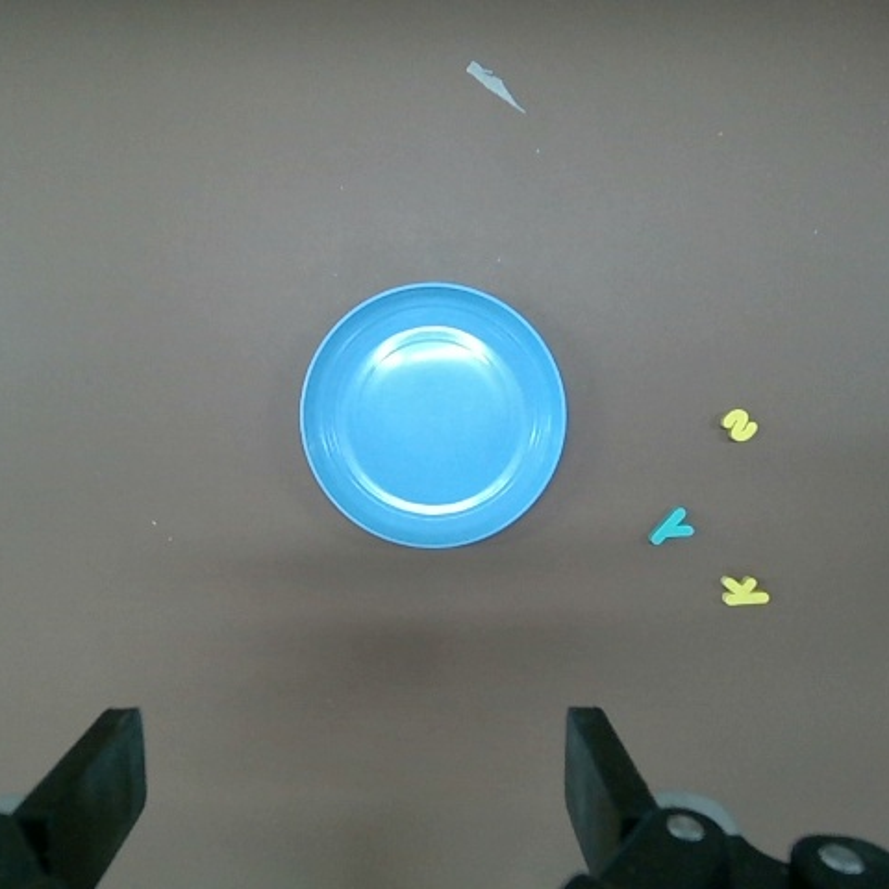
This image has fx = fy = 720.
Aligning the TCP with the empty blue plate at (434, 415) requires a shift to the right.
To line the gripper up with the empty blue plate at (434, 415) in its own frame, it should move 34 millimetres to the right and 56 millimetres up.
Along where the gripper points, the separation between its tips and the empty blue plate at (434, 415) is 394 millimetres.
